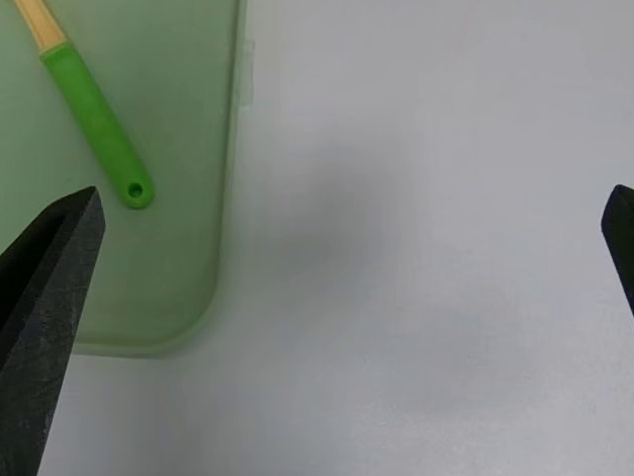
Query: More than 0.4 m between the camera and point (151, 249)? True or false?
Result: false
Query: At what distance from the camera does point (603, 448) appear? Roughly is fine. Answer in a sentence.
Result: It's about 0.27 m away.
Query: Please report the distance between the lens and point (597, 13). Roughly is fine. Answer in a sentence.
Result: I'd estimate 0.30 m.
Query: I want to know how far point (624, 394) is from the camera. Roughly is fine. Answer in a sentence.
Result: It's about 0.27 m away.
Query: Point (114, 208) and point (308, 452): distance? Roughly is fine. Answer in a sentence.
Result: It's about 0.13 m.
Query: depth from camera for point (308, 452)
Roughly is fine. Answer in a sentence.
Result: Its depth is about 0.27 m.
